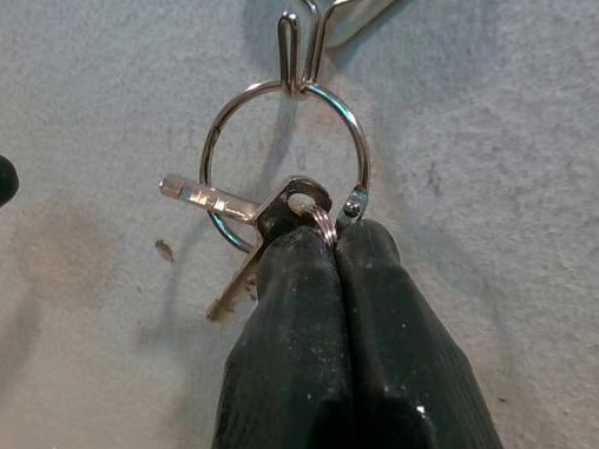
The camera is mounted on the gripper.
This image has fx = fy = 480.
The real-world distance between the point at (209,200) and the point at (590,263) is approximately 9 cm.
Measured point to point, the point at (324,43) and the point at (83,60) are 10 cm apart.
The z-distance from the camera to the point at (24,33) is 18 cm.
From the lens, the point at (324,43) is about 12 cm away.
From the viewpoint of this photo, the point at (162,33) is 15 cm away.
In camera coordinates, the point at (190,248) has a depth of 17 cm.
The real-world distance between the point at (24,33) and the point at (190,248) is approximately 11 cm.
